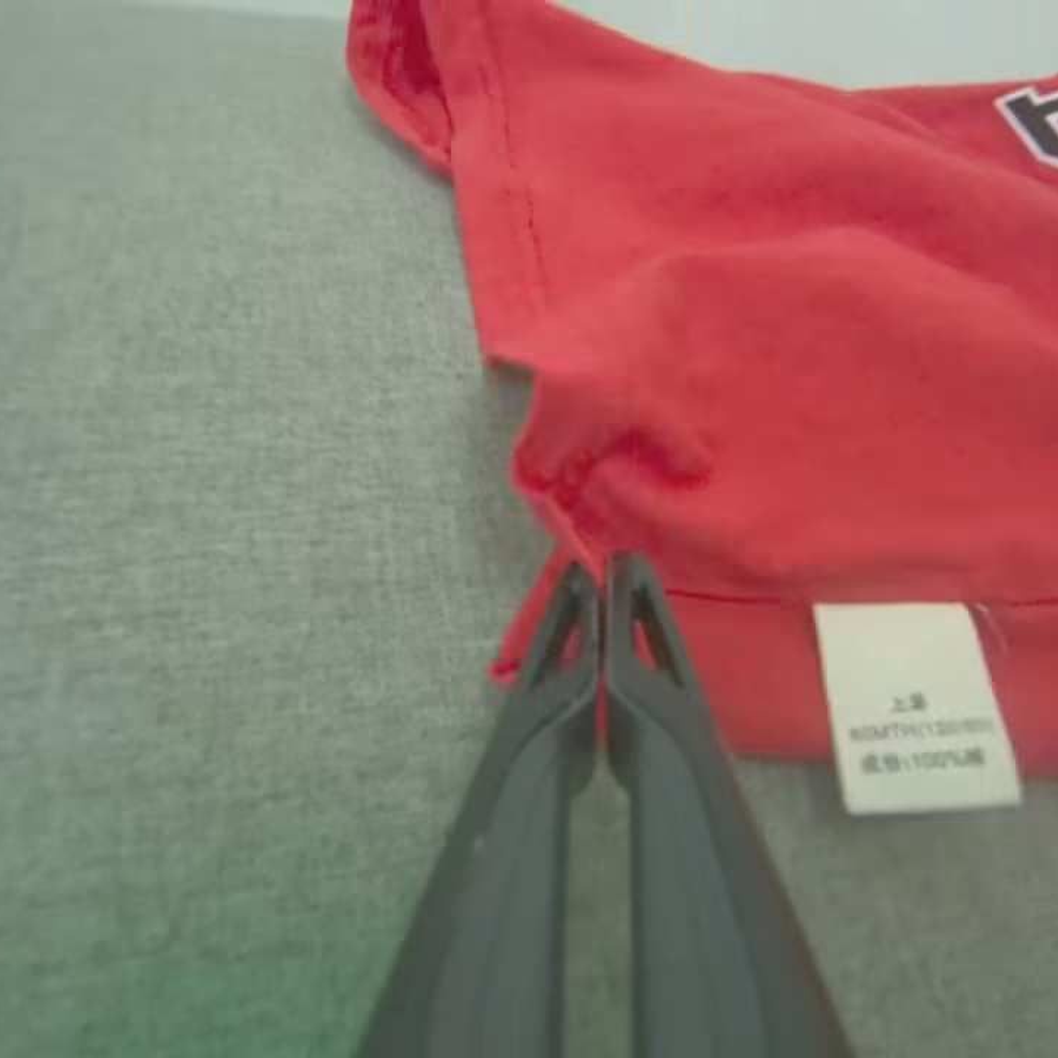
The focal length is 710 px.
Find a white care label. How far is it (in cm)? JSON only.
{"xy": [922, 739], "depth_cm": 10.6}
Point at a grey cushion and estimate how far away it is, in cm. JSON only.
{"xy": [99, 545], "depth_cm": 10.4}
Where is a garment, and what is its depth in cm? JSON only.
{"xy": [1045, 350], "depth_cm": 14.0}
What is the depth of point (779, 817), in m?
0.106
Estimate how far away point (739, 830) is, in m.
0.065
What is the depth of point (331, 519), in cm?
11.5
